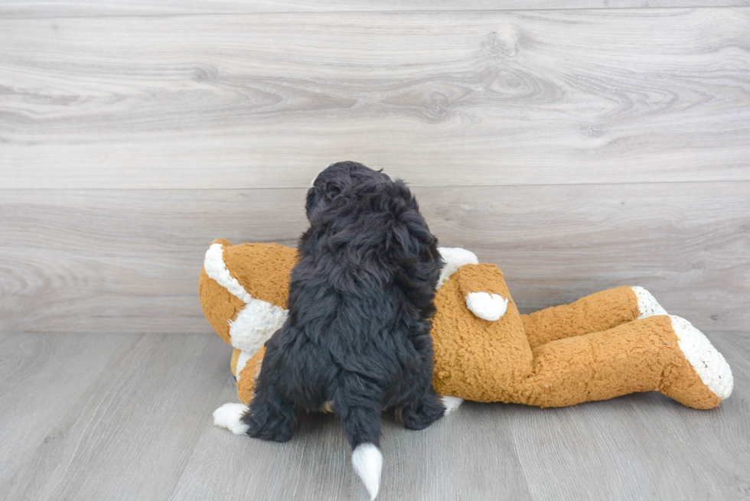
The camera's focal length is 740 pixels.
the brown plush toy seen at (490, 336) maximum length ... 570 millimeters
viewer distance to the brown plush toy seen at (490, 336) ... 789 millimeters
